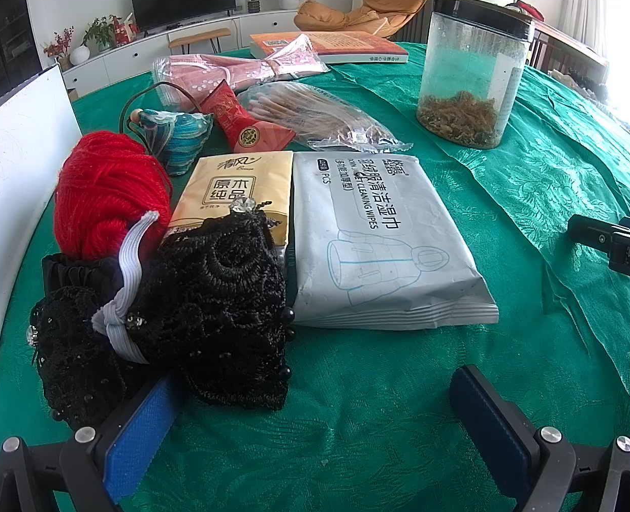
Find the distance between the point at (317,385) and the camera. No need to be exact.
Approximately 0.11 m
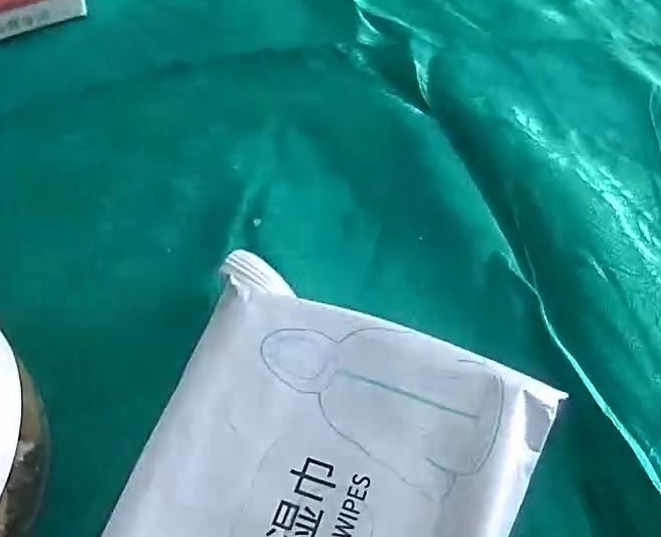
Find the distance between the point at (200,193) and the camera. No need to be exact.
Approximately 0.18 m
